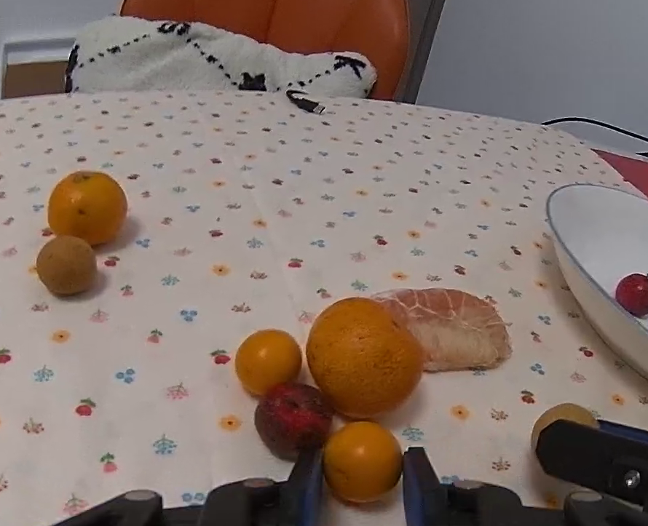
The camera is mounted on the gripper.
Of pixel (127, 412) and pixel (568, 103), the camera is closer to pixel (127, 412).
distance from the dark red fruit at (294, 414) to the small orange at (363, 463) is roughly 0.027 m
The camera depth at the dark red fruit at (294, 414) is 0.158 m.
The brown round fruit at (66, 265) has a depth from the camera of 0.199 m.
The small orange at (363, 463) is at a depth of 0.143 m.
The depth gap between pixel (274, 419) and the farther small red fruit at (636, 293) is 0.100 m.
In this image, the depth of pixel (30, 170) is roughly 0.287 m.
